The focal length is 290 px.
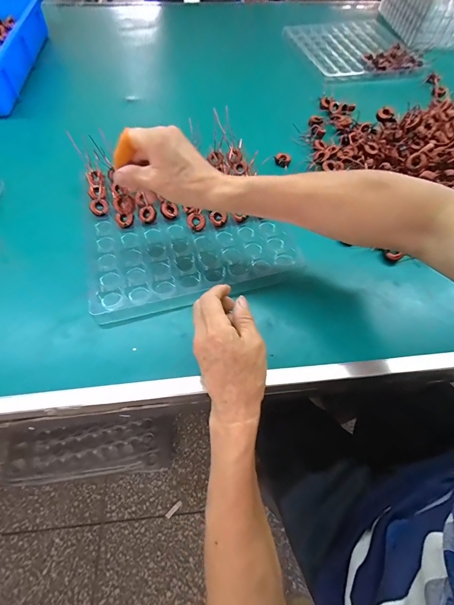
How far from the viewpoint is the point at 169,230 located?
0.433m

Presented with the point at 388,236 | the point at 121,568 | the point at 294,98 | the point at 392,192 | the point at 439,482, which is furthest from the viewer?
the point at 121,568

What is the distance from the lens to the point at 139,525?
82.6 cm

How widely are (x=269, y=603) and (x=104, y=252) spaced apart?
1.387ft

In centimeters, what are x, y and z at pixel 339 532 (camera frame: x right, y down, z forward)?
(14.2, 29.1, 36.8)

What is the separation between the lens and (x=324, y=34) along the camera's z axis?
2.524ft

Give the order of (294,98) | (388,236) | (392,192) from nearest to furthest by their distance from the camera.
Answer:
(392,192)
(388,236)
(294,98)

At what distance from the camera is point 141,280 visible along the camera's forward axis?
38.0 cm

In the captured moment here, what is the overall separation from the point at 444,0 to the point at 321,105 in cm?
47.0

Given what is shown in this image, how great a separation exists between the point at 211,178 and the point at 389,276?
27.9 centimetres

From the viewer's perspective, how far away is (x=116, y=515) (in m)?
0.836

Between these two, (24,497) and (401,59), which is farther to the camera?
(24,497)

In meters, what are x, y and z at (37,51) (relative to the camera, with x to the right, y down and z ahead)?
(-0.444, -0.589, 0.684)

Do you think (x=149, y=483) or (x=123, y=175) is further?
(x=149, y=483)

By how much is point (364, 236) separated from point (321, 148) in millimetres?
296

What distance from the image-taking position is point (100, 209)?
44.2 centimetres

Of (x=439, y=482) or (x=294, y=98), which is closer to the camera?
(x=439, y=482)

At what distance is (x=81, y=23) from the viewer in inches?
32.83

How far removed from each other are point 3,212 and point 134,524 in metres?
0.863

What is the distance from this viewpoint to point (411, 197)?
27.3cm

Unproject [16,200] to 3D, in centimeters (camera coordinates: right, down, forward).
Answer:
(-32.7, -15.9, 45.3)

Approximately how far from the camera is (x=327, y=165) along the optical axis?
49.1 centimetres

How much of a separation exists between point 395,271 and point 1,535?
1177 millimetres
